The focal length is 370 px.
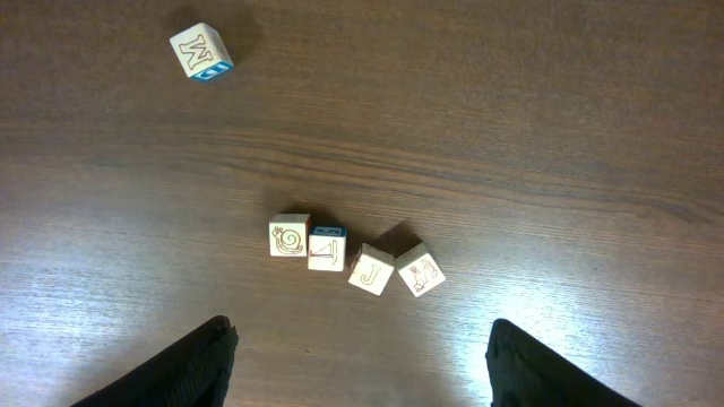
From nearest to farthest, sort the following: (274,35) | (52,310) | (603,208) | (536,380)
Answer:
(536,380)
(274,35)
(603,208)
(52,310)

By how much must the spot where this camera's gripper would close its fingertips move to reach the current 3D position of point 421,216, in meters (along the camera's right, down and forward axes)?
(0.056, -0.022, 0.235)

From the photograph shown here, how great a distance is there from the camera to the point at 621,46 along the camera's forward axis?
0.980ft

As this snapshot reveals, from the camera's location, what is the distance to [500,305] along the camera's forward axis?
0.346 meters

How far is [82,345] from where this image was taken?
0.361 m

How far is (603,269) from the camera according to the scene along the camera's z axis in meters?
0.338

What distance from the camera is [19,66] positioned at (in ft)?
1.009

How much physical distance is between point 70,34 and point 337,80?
8.85 inches

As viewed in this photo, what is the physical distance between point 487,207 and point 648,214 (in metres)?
0.146

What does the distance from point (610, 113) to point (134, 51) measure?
405mm

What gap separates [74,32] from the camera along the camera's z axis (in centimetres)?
30.1

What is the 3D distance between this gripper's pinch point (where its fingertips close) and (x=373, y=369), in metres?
0.297

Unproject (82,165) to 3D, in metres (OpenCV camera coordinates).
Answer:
(-0.247, -0.033, 0.324)

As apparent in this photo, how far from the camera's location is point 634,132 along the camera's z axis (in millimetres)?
312

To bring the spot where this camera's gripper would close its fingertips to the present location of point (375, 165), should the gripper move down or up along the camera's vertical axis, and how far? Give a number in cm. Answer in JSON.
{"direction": "up", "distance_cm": 6.7}

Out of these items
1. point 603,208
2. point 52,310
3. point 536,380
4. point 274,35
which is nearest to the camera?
point 536,380

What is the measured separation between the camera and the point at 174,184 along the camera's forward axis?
327 millimetres

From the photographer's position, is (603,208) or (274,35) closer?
(274,35)

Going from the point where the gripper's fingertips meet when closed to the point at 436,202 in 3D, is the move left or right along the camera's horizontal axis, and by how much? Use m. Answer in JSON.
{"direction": "right", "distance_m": 0.069}

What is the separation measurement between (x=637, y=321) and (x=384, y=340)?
243 mm

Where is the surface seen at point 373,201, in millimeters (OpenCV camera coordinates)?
(13, -1, 327)

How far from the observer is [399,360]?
14.15 inches

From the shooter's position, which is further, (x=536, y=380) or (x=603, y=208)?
(x=603, y=208)

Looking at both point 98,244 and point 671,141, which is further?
point 98,244

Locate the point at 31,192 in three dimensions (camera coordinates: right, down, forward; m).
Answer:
(-0.297, -0.009, 0.330)

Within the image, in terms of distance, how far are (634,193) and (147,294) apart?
0.457 m

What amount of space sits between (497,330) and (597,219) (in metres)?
0.300
